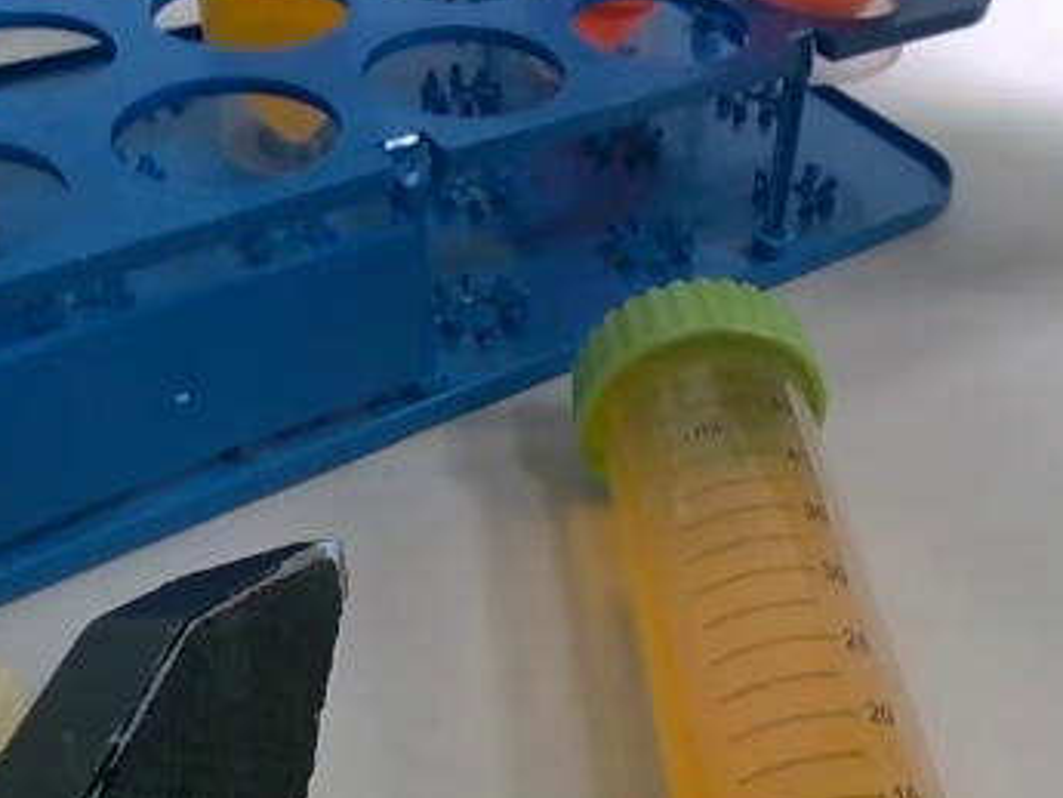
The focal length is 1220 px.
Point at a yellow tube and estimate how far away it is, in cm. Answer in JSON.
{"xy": [777, 765], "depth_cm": 12.6}
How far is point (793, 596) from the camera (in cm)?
14.1
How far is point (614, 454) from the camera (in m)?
0.172
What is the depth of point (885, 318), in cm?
21.8
